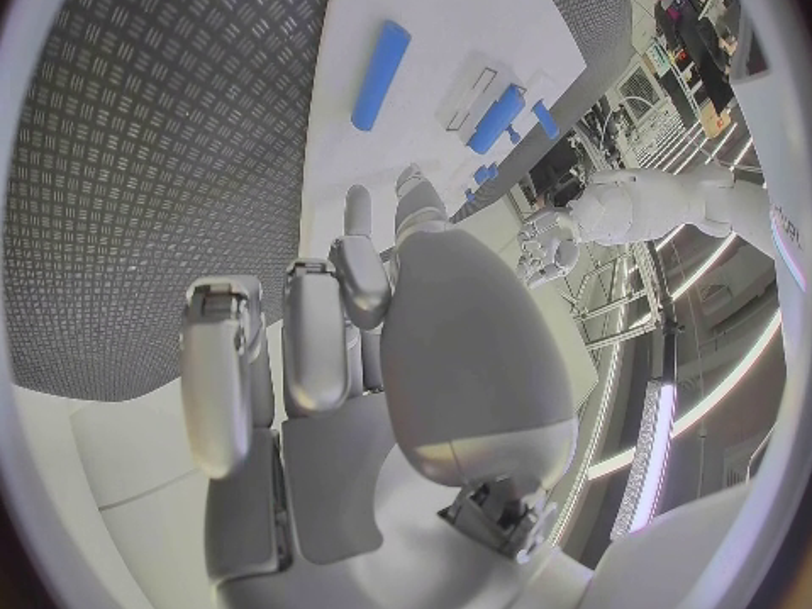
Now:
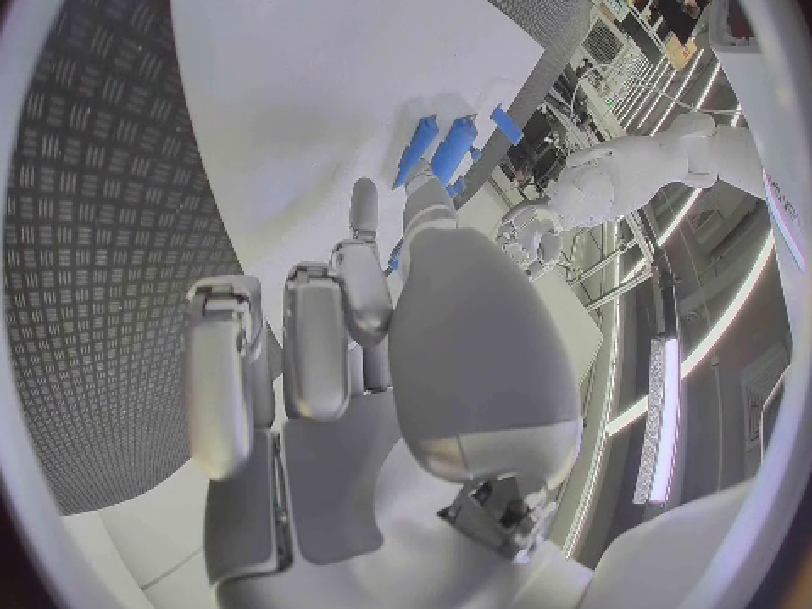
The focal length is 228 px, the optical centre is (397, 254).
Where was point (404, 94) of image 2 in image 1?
[475, 42]
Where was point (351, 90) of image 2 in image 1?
[443, 15]
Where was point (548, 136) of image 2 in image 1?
[573, 168]
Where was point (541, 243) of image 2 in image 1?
[559, 249]
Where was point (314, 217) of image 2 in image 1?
[379, 122]
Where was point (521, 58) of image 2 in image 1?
[566, 63]
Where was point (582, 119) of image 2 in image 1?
[611, 152]
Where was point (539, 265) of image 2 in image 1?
[555, 268]
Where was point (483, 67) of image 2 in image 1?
[535, 53]
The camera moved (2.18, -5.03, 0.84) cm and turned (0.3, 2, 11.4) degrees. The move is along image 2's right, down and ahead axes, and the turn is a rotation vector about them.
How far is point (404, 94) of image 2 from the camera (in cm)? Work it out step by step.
In image 1: (475, 42)
Lens distortion: too large to triangulate
Depth ≈ 12.1 cm
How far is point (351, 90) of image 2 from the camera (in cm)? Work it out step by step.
In image 1: (443, 15)
Lens distortion: too large to triangulate
Depth ≈ 9.3 cm
